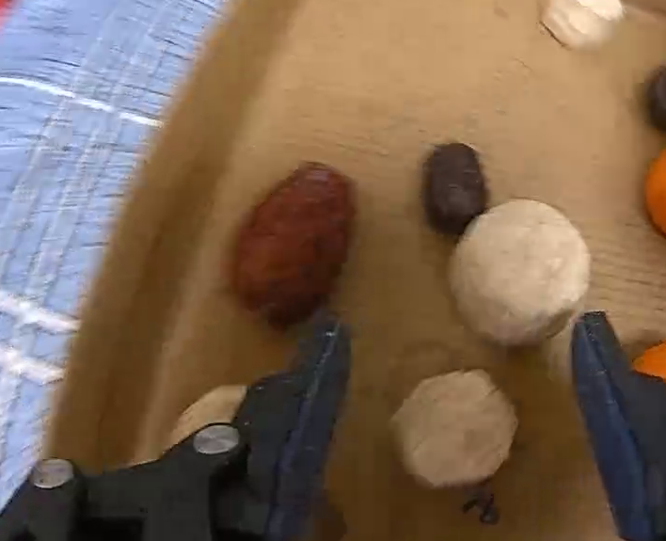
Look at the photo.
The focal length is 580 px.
The photo places the spot at (13, 245) at a depth of 154 mm.
The photo places the spot at (328, 24) at a depth of 196 mm.
The photo places the spot at (358, 248) at a depth of 162 mm.
The photo places the spot at (610, 126) at a depth of 180 mm.
The photo places the spot at (81, 208) at a depth of 162 mm.
